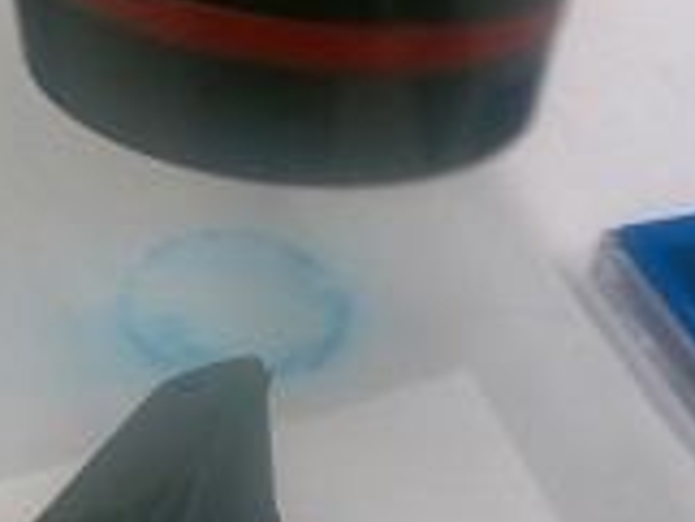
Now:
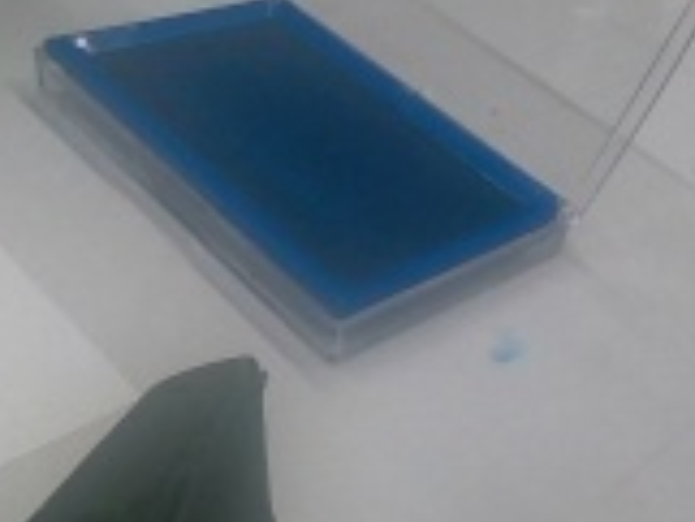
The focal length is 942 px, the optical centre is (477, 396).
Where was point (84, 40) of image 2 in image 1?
[659, 230]
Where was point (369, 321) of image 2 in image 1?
out of view
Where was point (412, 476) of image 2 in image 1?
out of view
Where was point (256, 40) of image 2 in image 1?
out of view
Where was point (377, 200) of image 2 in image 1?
out of view
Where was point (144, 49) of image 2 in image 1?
out of view
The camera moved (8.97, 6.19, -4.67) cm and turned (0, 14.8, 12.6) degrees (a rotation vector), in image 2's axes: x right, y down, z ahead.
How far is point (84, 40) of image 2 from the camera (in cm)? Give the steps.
In image 1: (659, 230)
Lens distortion: small
With the camera's turn undone = (659, 230) rotated by (0, -14.8, -12.6) degrees = (375, 223)
Parallax in x = 375 − 84 = 291 px
Pixels from centre = 375 − 477 = -102 px
Depth = (focal length × move right − pixels from centre × move ahead) ÷ parallax = (942 × 8.97 − (-102) × (-4.67)) ÷ 291 = (8449.74 − 476.34) ÷ 291 = 7973.4 ÷ 291 = 27.4 cm
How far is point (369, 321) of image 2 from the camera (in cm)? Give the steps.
In image 1: out of view, so can't triangulate
Depth ≈ 22.5 cm
